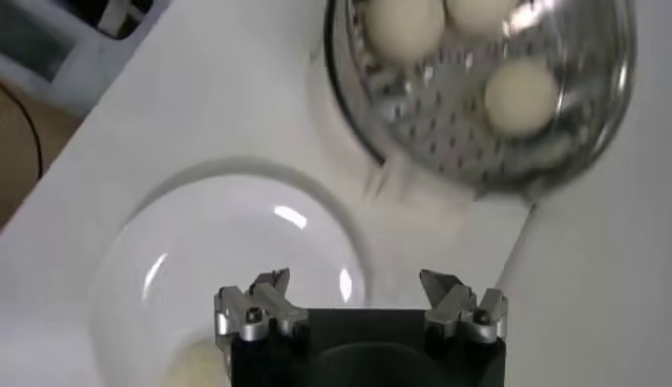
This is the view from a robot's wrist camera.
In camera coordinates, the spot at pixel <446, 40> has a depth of 359 millimeters.
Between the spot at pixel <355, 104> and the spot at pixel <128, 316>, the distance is 350 millimeters.
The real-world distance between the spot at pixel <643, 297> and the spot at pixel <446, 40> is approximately 369 millimeters.
